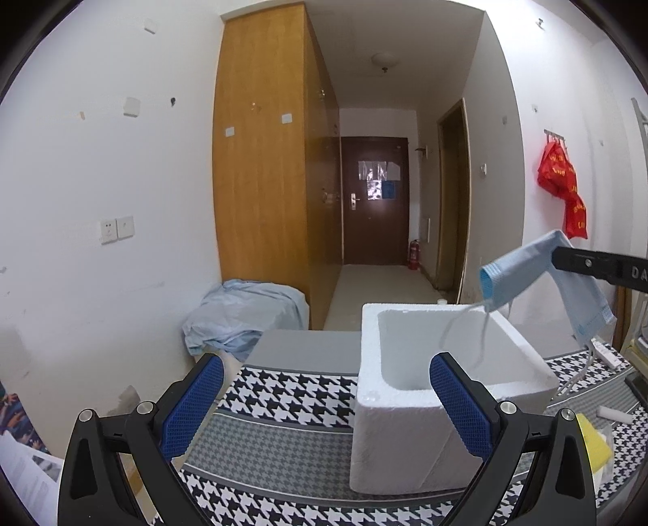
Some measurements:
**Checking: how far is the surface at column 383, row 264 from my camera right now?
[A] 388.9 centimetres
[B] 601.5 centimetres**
A

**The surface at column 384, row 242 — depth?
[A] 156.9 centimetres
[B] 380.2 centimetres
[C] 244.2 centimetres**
B

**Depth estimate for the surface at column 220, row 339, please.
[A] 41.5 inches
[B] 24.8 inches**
A

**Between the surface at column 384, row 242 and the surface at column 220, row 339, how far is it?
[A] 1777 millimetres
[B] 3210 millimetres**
B

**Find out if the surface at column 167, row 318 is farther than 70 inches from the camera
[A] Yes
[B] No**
B

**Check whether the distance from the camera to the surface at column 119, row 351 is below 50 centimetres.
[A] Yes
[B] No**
B

